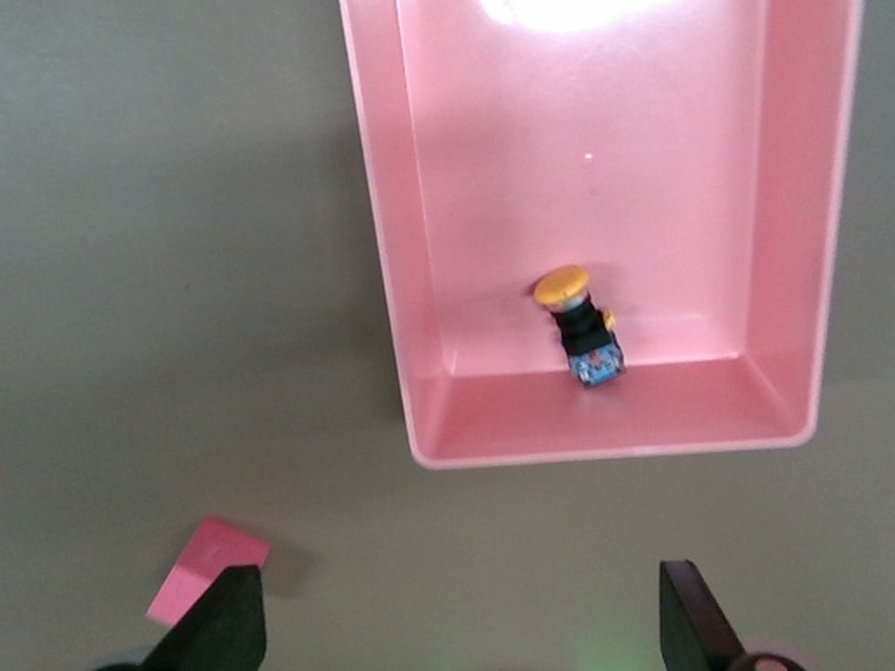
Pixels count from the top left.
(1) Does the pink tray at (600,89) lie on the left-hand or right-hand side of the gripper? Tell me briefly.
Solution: Should be right.
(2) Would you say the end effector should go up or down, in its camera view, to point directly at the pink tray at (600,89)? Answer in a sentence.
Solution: It has to go up to point at the pink tray at (600,89).
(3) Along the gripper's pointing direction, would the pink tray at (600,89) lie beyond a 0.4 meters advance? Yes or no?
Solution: no
